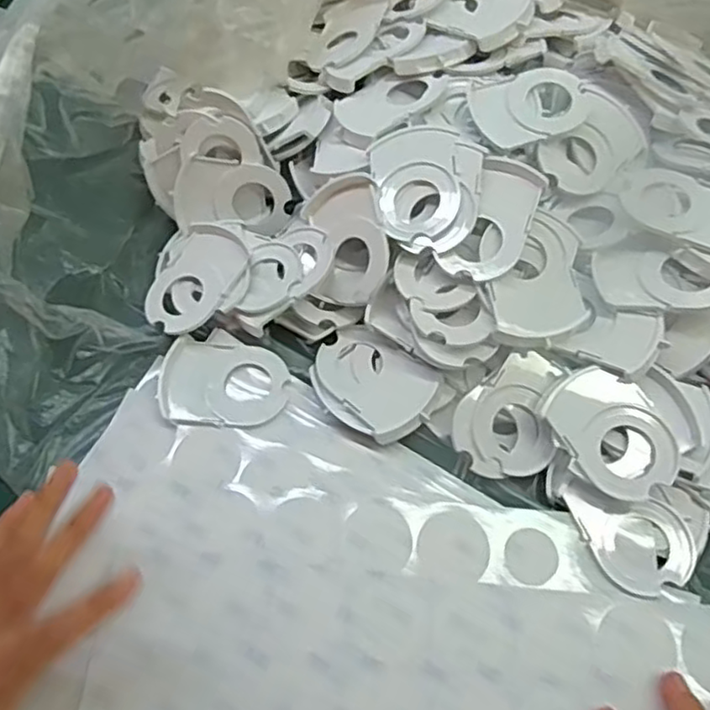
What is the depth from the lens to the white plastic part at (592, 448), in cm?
38.2
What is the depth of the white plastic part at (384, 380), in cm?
41.8
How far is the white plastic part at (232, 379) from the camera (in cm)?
42.1
